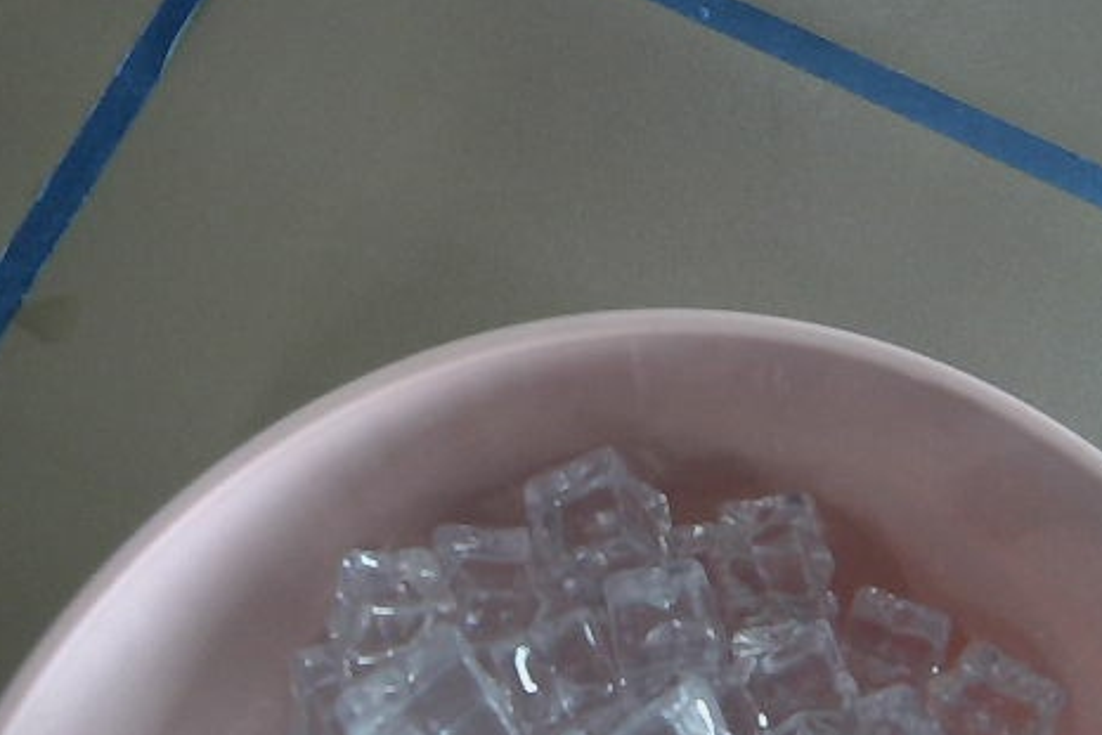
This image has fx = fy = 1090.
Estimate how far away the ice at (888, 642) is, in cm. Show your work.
Real span ≈ 1.9 cm
Endpoints: (843, 629), (942, 659)
Span in the image = √((942 - 843)² + (659 - 629)²) = 103 px
Distance from the camera = focal length × real span / span in the image = 1090 × 1.9 / 103 = 20.1 cm
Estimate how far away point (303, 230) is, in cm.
25.6
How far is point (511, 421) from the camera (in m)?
0.184
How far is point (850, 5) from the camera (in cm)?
27.6
